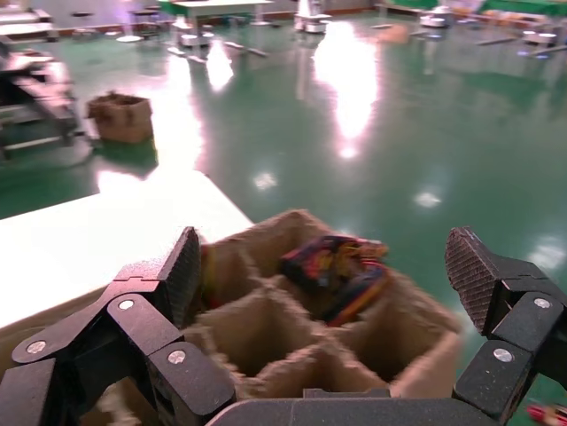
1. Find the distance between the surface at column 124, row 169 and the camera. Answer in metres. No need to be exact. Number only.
2.58
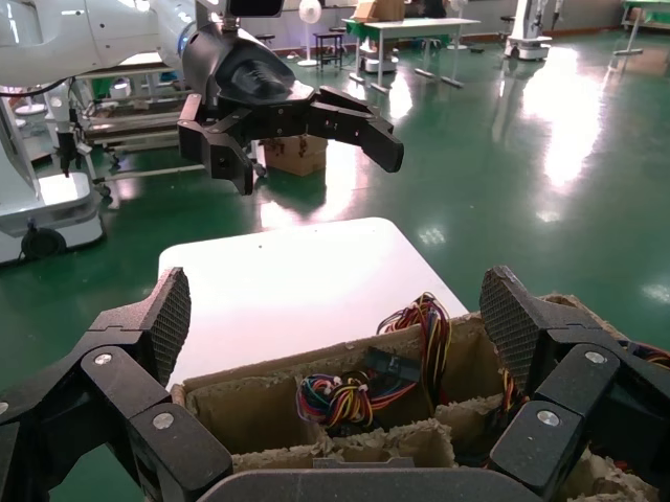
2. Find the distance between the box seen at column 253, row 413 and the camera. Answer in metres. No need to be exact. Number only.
0.39
